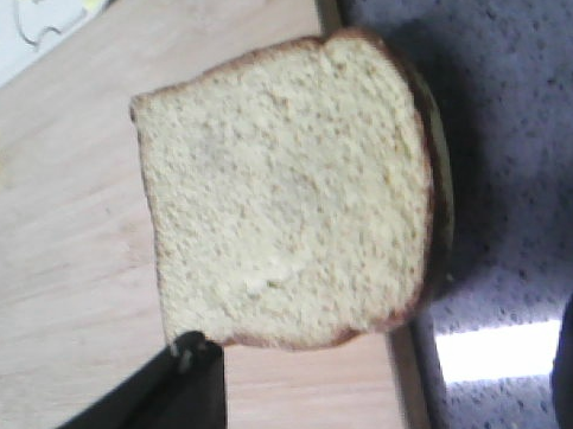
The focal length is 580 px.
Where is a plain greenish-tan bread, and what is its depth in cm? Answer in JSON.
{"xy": [295, 170], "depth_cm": 21.4}
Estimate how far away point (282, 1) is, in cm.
23.9
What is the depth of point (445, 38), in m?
0.218
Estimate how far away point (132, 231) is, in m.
0.300
